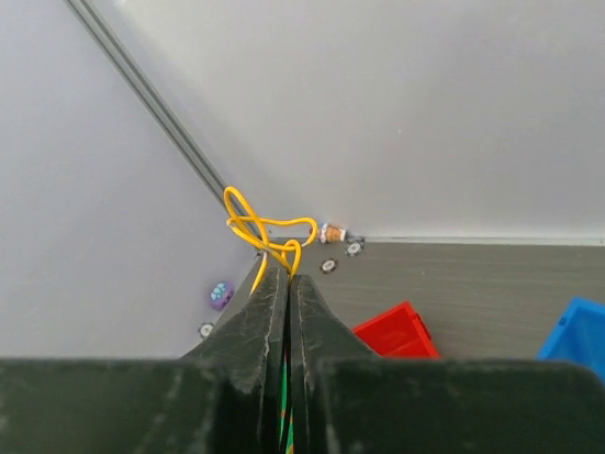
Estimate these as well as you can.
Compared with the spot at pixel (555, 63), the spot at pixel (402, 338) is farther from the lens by 15 centimeters.
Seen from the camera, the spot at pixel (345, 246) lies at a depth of 100 centimeters.
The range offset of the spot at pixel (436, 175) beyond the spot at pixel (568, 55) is 23 centimeters.
